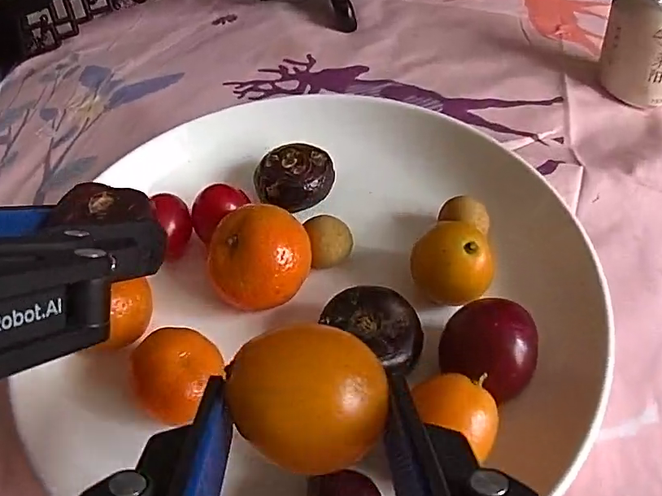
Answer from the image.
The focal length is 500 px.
Query: If I drag the smooth orange fruit seen at [306, 391] straight away from the orange citrus fruit seen at [175, 362], which way does it move in the image, left or right?
Result: right
Query: Between the orange citrus fruit seen at [175, 362] and the image centre, which has the larger pixel x-coordinate, the centre or the object?
Result: the centre
Query: If the two were slid sideways, each keeping its distance from the camera, until they overlapped in the picture, which of the smooth orange fruit seen at [306, 391] or the orange citrus fruit seen at [175, 362] would be partly hidden?
Result: the orange citrus fruit
Query: If the camera's view of one object were obstructed by the other after lining them up, which would be doing the obstructing, the smooth orange fruit seen at [306, 391] or the orange citrus fruit seen at [175, 362]?
Result: the smooth orange fruit
